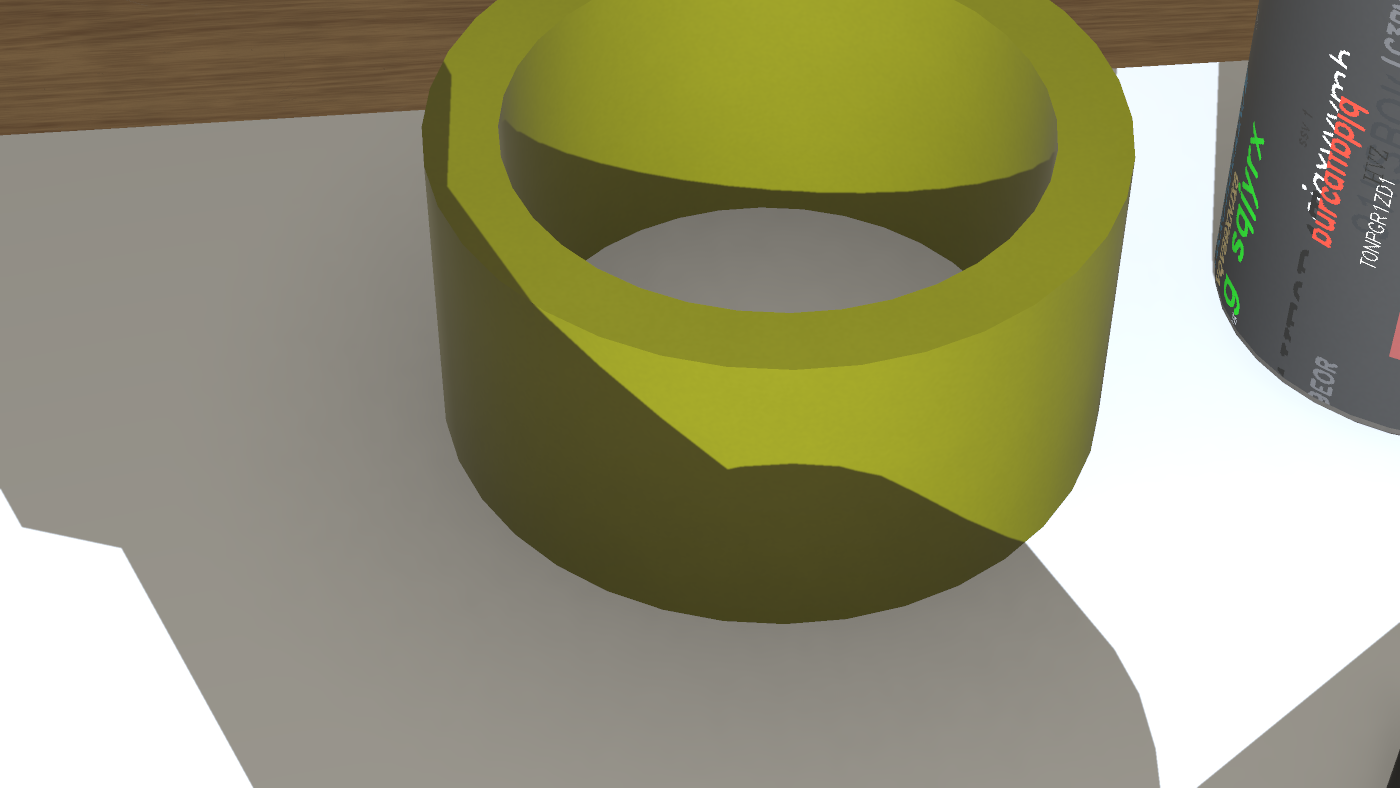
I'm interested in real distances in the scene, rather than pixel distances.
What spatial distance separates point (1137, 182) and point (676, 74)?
0.079 metres

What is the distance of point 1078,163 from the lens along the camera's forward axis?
377mm

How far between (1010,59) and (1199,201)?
61 mm

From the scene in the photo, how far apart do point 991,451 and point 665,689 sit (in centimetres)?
5.3

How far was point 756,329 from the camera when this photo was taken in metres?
0.353

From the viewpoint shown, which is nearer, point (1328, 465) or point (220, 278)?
point (1328, 465)

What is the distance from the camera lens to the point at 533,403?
370mm

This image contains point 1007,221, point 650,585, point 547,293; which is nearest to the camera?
point 547,293

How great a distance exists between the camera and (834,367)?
34.9 centimetres

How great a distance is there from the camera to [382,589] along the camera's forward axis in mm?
386

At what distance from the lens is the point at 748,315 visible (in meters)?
0.355

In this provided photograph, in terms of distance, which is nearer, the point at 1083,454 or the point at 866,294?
the point at 1083,454

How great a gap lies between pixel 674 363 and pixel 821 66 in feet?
0.289

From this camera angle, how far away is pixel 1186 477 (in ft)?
1.318

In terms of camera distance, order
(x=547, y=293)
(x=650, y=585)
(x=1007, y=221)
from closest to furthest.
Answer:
(x=547, y=293), (x=650, y=585), (x=1007, y=221)

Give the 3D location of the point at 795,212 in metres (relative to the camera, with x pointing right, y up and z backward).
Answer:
(0.015, 0.029, -0.443)

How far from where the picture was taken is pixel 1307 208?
0.389m

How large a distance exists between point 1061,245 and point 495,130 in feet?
0.256

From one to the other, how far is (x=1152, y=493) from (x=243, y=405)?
0.132 m

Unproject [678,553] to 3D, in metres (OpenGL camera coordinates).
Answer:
(-0.003, -0.021, -0.375)

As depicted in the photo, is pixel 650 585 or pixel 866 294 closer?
pixel 650 585

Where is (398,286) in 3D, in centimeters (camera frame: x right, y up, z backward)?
(-4.6, 1.6, -43.0)

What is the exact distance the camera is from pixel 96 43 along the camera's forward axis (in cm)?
156.0
